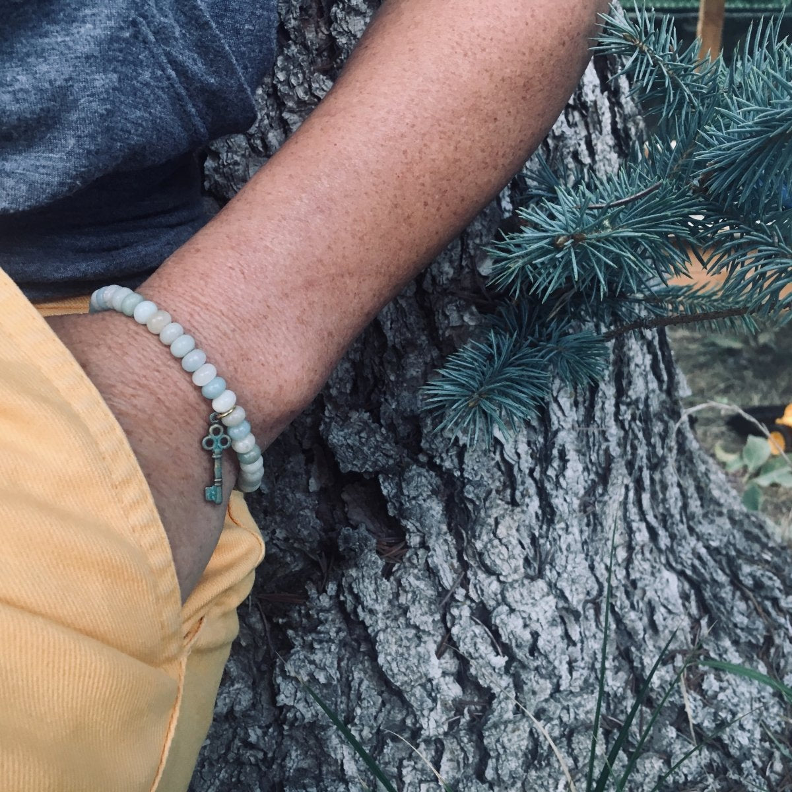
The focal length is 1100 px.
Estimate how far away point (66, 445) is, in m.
0.244
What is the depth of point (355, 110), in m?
0.293
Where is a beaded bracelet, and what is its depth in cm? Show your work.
Position in the image: (203, 379)
Edge pixels: (126, 286), (261, 484)
Size in pixels = √((261 - 126)² + (484 - 286)²) = 240 px
Actual size ≈ 6.0 cm
Distance from the camera = focal length × actual size / size in pixels = 1100 × 6.0 / 240 = 27.5 cm
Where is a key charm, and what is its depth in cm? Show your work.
Position in the image: (216, 450)
Edge pixels: (214, 413), (214, 502)
Size in pixels = 502 - 413 = 89 px
Actual size ≈ 2.2 cm
Distance from the camera = focal length × actual size / size in pixels = 1100 × 2.2 / 89 = 27.2 cm
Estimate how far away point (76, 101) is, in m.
0.286
